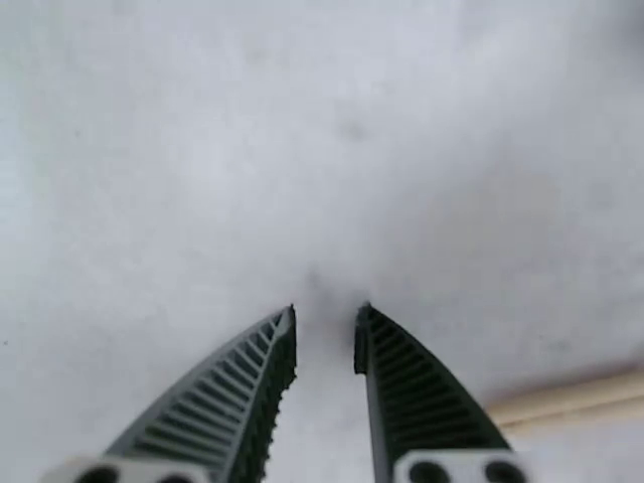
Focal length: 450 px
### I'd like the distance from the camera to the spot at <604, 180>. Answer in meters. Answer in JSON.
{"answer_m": 0.130}

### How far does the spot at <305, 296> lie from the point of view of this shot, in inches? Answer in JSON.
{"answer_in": 5.8}

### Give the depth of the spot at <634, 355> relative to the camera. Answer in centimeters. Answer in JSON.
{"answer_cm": 13.5}

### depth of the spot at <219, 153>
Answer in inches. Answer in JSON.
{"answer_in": 5.6}

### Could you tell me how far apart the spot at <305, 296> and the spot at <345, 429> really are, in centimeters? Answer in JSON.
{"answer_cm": 4.8}

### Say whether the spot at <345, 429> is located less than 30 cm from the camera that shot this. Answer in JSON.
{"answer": true}

